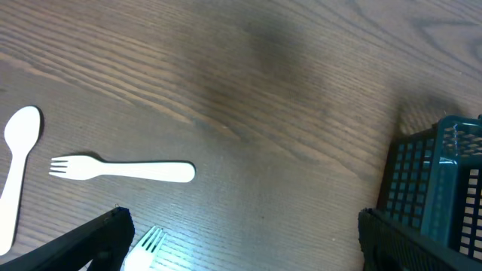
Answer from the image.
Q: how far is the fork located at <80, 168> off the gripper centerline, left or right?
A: left by 18.2 cm
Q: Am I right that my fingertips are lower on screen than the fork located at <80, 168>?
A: yes
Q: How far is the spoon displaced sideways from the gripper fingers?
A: left by 24.8 cm
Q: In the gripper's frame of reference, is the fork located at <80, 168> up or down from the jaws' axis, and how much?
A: down by 8.1 cm
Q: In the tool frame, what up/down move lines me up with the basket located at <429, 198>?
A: down by 8.9 cm
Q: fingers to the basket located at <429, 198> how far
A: 23.7 cm
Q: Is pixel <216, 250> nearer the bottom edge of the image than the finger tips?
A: yes
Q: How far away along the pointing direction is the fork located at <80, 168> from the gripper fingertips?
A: 15.9 cm
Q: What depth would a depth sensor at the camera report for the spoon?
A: 27.4 cm
